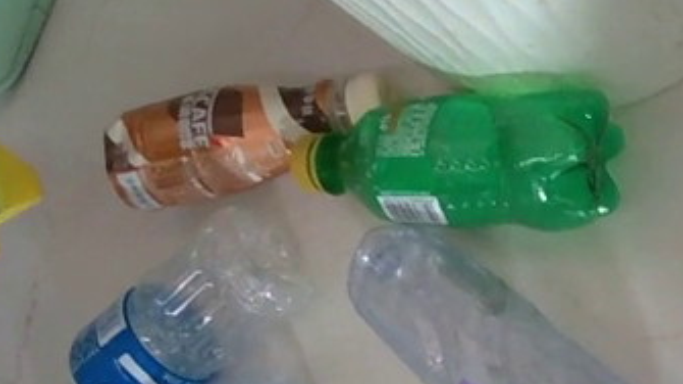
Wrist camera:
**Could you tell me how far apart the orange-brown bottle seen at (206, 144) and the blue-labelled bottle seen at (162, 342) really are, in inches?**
4.1 inches

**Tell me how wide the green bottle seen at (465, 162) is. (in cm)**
5.6 centimetres

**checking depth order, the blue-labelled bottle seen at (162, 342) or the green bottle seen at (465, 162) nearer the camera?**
The green bottle

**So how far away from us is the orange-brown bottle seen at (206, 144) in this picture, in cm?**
41.6 centimetres

